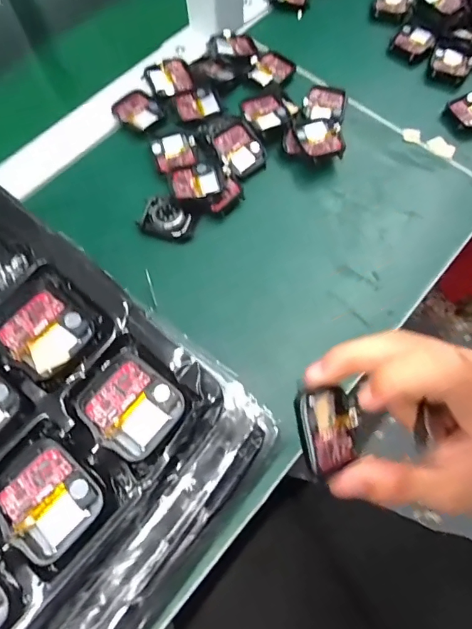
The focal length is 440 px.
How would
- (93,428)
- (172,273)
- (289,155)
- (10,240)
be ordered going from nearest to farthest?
(93,428), (10,240), (172,273), (289,155)

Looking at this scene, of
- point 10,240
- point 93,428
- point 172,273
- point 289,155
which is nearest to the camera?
point 93,428

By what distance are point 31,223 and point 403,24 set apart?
1.376 feet

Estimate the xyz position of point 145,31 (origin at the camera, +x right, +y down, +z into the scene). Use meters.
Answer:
(-0.141, -0.441, 0.689)

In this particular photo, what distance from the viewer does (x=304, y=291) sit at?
0.34 metres

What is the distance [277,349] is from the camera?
0.32 metres

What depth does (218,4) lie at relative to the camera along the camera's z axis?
1.321 ft

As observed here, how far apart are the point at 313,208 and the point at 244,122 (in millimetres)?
93

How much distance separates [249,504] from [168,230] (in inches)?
8.24

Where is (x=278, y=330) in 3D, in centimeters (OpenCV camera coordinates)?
(3.2, 1.2, 32.8)

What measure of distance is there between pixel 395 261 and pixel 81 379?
253mm

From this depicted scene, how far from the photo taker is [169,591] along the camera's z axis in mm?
259

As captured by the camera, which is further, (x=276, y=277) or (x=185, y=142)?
(x=185, y=142)

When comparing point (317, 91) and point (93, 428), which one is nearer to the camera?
point (93, 428)

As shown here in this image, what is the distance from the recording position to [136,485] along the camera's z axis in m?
0.19

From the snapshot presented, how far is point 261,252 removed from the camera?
35.4cm

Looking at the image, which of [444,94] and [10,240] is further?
[444,94]

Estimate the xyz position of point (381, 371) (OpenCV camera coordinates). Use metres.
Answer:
(0.066, 0.026, 0.198)

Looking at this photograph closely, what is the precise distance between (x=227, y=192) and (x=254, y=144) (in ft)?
0.18

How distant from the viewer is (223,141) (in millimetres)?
369

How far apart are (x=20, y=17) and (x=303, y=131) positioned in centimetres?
60.6

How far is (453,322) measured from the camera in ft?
3.67

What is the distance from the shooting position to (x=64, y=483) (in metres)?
0.19
